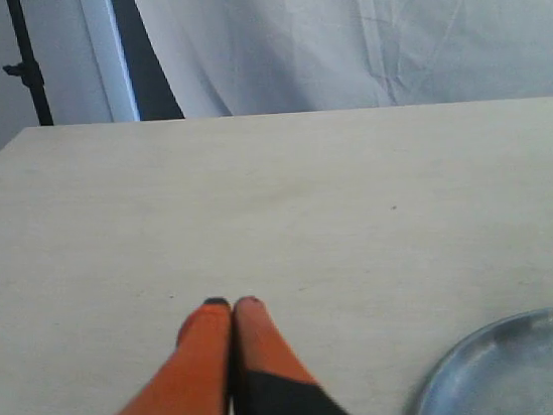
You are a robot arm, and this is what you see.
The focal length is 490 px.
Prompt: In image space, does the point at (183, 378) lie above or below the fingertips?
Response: The point at (183, 378) appears below the fingertips in the photo.

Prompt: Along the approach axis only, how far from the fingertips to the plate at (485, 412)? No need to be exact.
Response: About 11 centimetres along the axis.

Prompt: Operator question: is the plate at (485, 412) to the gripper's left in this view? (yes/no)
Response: No

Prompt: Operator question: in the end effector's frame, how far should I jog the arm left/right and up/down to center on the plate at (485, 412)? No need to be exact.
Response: Go 13 centimetres to the right and 13 centimetres down.

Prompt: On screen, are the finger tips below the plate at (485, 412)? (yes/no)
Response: No.

